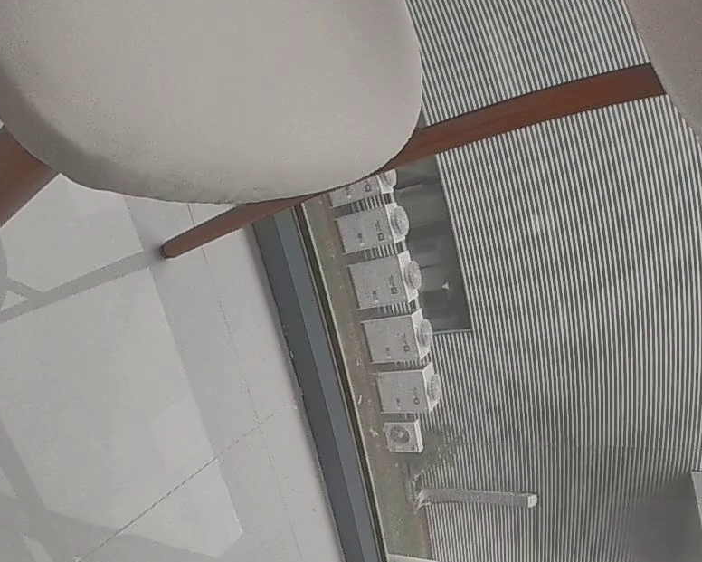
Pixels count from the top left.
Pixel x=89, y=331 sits 21.0 inches from the camera.
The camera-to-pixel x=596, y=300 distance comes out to 29.2 inches.
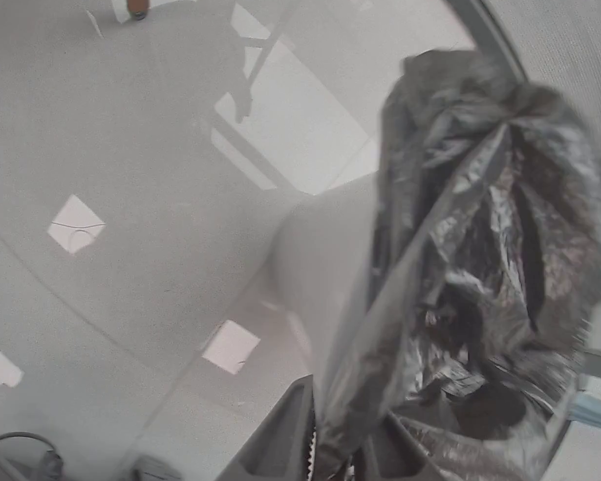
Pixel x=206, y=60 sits 10.4 inches from the camera.
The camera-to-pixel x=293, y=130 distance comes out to 12.2 inches.
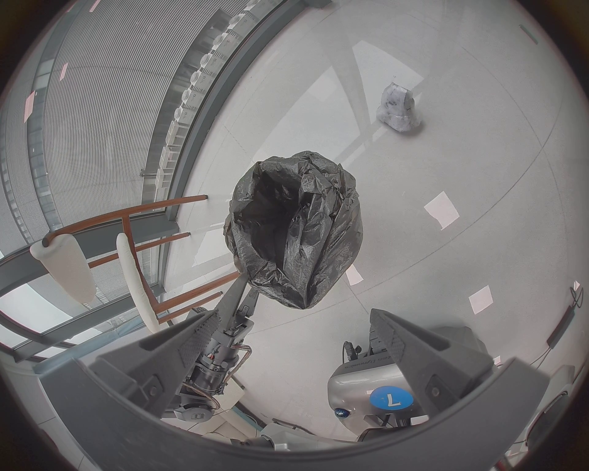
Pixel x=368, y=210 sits 15.4 inches from the camera.
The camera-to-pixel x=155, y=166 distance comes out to 25.0 inches.
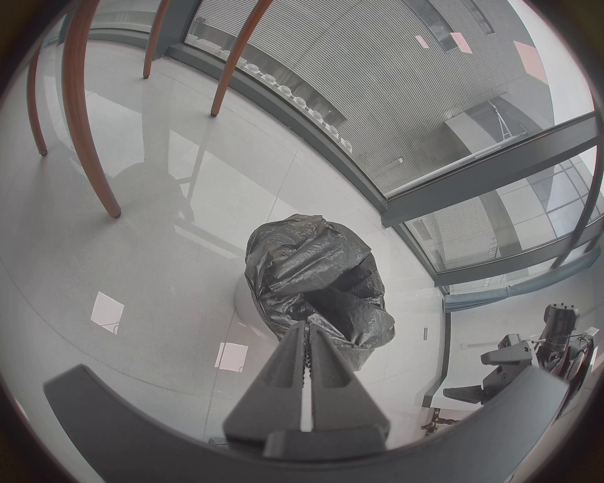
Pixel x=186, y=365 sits 9.3 inches from the camera.
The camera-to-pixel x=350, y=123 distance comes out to 24.3 inches.
